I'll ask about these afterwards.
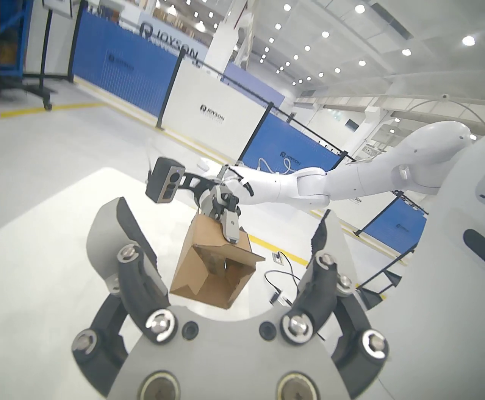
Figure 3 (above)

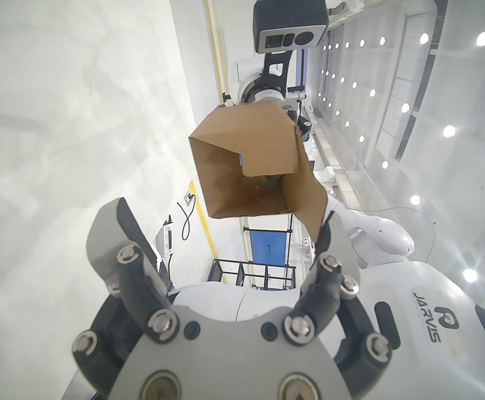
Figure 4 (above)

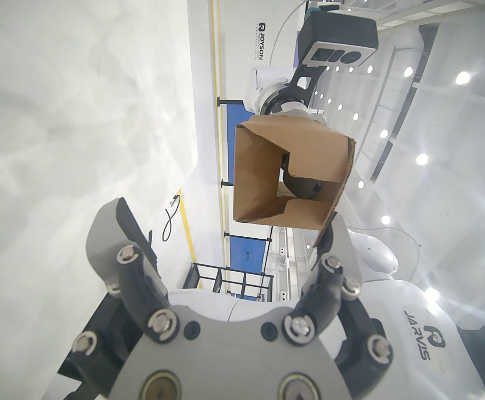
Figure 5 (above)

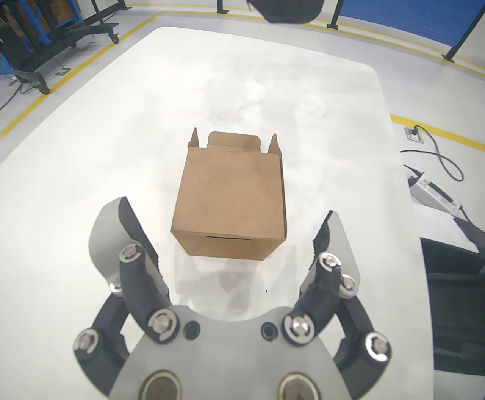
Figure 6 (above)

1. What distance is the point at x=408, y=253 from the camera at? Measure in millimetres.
206 mm
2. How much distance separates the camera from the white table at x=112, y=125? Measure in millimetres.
285 mm
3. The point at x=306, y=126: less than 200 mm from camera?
no
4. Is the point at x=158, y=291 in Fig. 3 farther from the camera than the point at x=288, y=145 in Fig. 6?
no
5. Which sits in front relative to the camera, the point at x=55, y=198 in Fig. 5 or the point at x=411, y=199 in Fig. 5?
the point at x=55, y=198 in Fig. 5
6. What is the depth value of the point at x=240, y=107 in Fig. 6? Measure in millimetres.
320 mm
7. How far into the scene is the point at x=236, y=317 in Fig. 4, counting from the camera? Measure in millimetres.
380 mm
